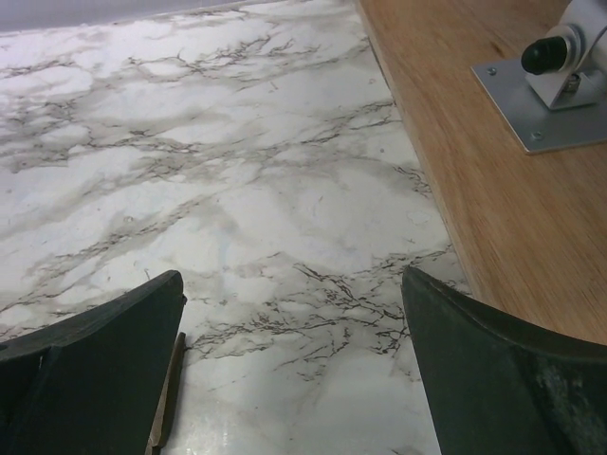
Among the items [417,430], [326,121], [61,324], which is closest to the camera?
[61,324]

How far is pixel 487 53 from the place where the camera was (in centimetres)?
31.2

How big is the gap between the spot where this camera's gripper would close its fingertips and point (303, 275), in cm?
8.0

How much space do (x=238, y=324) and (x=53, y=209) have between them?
0.584 feet

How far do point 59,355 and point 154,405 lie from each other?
5.3 centimetres

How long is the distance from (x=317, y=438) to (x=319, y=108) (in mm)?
243

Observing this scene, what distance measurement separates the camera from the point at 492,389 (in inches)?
2.96

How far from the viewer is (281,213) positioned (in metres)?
0.256

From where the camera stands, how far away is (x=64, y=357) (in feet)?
0.249

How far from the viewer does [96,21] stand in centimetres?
43.7

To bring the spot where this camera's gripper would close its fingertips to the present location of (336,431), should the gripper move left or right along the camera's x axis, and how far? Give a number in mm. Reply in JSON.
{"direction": "right", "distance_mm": 21}

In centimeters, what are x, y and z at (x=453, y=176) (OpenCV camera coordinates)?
(9.7, -3.5, 24.5)

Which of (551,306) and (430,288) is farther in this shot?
(551,306)

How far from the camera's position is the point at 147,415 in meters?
0.113

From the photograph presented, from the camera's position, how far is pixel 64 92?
0.361m

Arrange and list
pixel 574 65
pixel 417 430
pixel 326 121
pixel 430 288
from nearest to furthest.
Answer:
1. pixel 430 288
2. pixel 417 430
3. pixel 574 65
4. pixel 326 121

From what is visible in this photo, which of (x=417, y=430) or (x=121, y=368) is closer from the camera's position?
(x=121, y=368)

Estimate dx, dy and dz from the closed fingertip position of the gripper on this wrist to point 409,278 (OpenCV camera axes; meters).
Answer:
(0.044, -0.002, -0.013)

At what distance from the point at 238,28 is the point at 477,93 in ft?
0.844

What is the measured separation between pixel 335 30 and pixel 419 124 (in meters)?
0.171

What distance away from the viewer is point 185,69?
1.190ft

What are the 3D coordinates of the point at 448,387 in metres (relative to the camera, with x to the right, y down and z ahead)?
(0.038, 0.042, 0.099)

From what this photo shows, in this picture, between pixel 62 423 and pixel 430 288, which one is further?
pixel 430 288

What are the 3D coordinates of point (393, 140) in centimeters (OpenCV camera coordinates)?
(6.6, -6.8, 28.4)

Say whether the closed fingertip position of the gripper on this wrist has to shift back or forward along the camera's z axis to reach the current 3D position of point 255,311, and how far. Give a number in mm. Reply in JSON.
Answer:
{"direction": "forward", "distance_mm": 69}

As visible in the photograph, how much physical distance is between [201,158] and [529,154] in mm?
237

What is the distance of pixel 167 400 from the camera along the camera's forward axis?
0.188 metres
